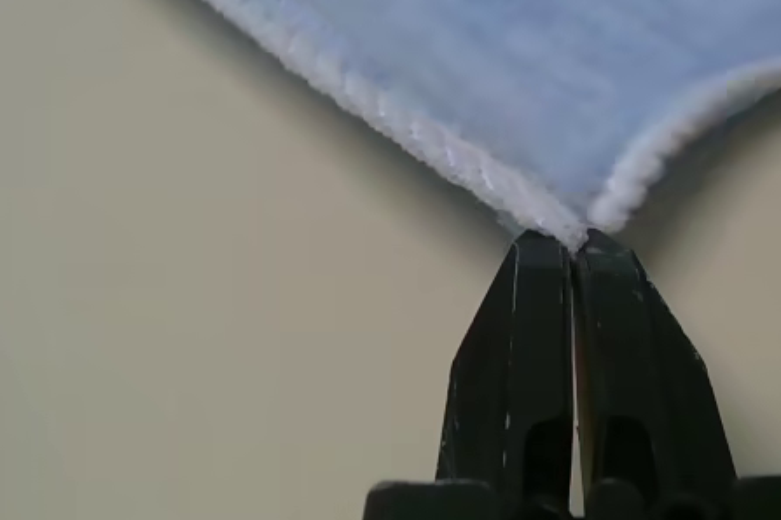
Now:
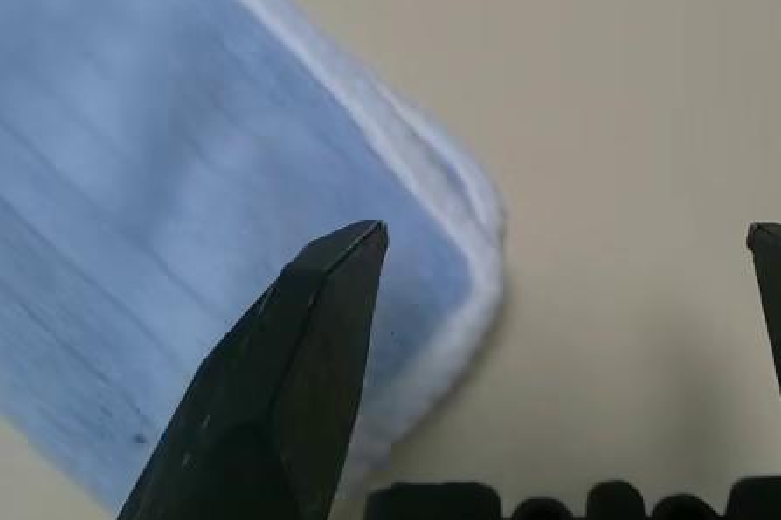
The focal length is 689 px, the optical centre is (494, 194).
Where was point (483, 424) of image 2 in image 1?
out of view
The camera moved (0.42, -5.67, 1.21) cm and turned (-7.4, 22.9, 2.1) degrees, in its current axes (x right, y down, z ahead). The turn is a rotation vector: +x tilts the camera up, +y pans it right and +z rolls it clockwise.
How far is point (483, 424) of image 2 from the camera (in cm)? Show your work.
Same point in image 1: out of view, so can't triangulate
Depth: about 16.7 cm
